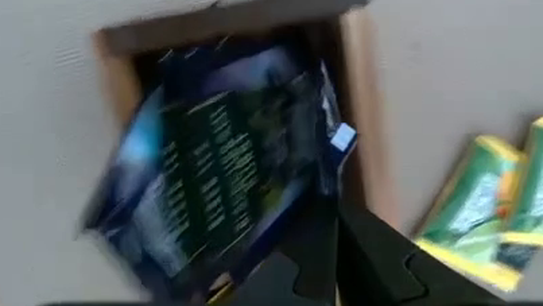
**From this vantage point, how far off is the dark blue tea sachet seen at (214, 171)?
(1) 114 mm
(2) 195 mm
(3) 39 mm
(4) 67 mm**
(1) 114 mm

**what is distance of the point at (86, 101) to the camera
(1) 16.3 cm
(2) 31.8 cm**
(1) 16.3 cm

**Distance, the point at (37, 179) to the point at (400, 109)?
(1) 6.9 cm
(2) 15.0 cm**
(2) 15.0 cm

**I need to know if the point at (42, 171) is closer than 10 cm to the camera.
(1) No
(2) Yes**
(1) No

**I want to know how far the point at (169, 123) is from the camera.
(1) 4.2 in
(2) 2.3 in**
(1) 4.2 in

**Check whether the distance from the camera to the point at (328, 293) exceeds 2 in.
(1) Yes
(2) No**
(1) Yes

